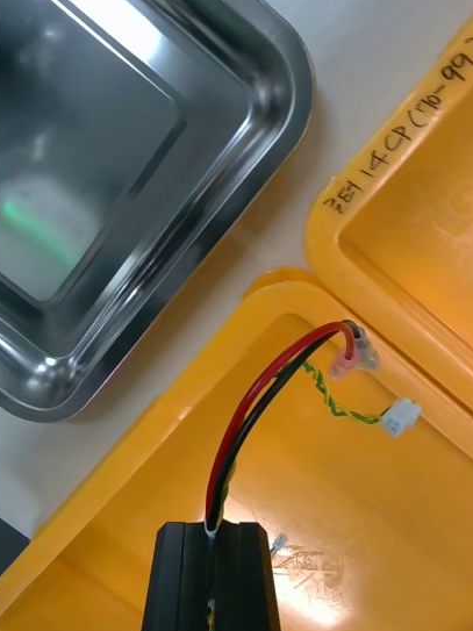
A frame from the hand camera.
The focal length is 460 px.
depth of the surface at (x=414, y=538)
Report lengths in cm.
31.2cm

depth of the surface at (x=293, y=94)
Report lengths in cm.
20.9cm

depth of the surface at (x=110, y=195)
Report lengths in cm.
25.6cm

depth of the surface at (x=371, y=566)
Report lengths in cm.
32.1cm

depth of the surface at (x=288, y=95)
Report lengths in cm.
21.1cm

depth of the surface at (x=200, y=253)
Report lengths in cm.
23.6cm

